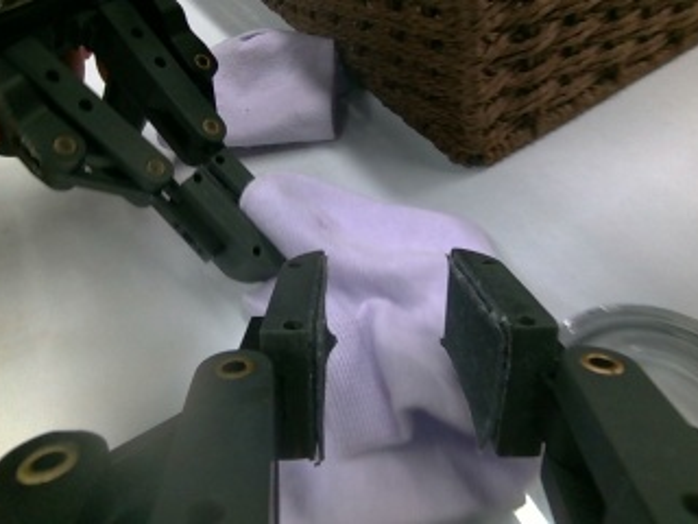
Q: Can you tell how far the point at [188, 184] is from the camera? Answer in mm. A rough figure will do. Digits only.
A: 135
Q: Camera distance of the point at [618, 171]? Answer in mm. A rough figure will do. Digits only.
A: 175
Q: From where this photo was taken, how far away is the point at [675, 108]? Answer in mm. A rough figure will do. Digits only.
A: 188
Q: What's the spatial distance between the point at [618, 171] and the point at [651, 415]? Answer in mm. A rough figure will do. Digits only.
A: 142
